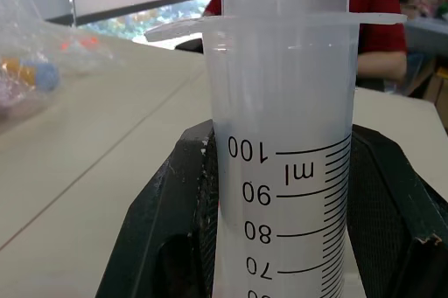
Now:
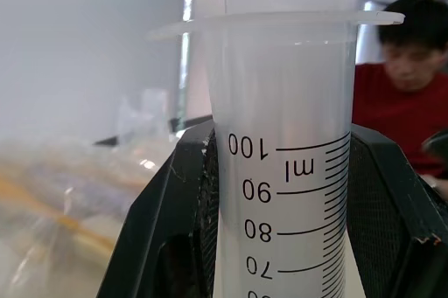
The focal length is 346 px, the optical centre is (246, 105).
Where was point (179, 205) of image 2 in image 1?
on the gripper
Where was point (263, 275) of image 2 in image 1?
moved
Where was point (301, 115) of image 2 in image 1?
moved
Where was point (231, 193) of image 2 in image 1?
moved
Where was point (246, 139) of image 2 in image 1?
moved
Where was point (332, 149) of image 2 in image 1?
on the gripper
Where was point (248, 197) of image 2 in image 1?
moved
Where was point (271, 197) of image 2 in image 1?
moved
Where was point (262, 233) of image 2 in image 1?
moved
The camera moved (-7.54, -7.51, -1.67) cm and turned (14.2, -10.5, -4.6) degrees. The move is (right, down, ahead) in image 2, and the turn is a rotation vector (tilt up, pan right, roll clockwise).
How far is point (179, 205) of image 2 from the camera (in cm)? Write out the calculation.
In image 1: it moves with the camera, so can't triangulate
Depth ~ 6.3 cm
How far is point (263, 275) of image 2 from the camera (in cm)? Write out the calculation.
In image 1: it moved, so can't triangulate
Depth ~ 8.4 cm
